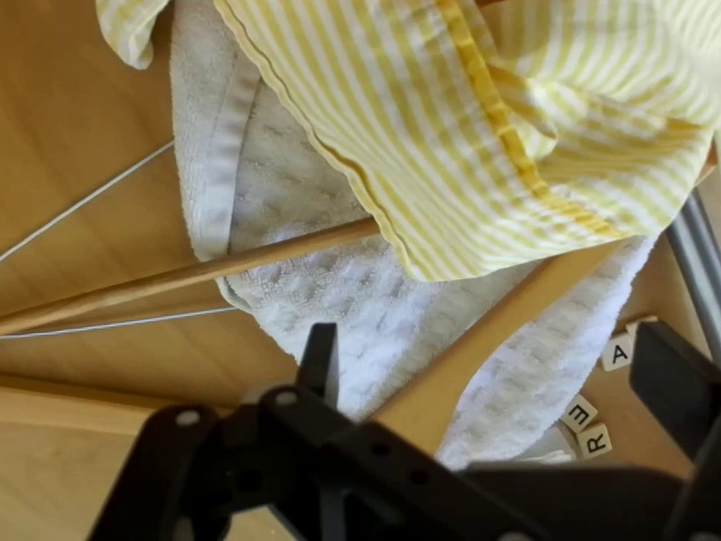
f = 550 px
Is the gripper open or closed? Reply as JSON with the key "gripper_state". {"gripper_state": "open"}
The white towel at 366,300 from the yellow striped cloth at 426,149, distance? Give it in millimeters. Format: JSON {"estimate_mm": 113}
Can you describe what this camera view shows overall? A yellow and white striped cloth and a white textured towel lie bunched over wooden pieces on a wooden surface. A few letter tiles and a metal tube are at the right. Black gripper parts fill the bottom of the view.
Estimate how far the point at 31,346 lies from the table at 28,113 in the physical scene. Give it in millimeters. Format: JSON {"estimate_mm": 111}
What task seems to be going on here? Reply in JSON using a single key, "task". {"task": "possibly handling or picking up cloths from a cluttered wooden surface"}
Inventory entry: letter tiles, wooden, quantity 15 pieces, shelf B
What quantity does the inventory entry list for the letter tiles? 15 pieces
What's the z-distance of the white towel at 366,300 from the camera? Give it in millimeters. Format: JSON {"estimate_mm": 279}
